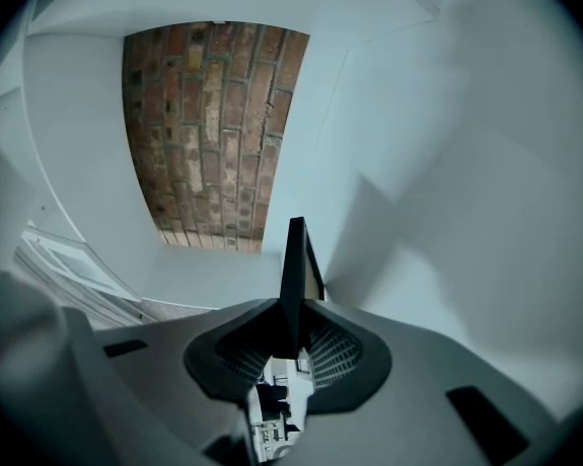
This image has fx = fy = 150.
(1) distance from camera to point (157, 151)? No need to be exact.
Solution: 14 inches.
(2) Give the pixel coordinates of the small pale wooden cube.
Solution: Small pale wooden cube not visible.
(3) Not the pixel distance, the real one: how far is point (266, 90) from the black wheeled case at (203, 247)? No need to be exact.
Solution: Not found.
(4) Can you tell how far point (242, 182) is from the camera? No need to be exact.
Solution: 19 inches.
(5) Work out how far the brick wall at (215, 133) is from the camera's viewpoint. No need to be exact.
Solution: 14 inches.
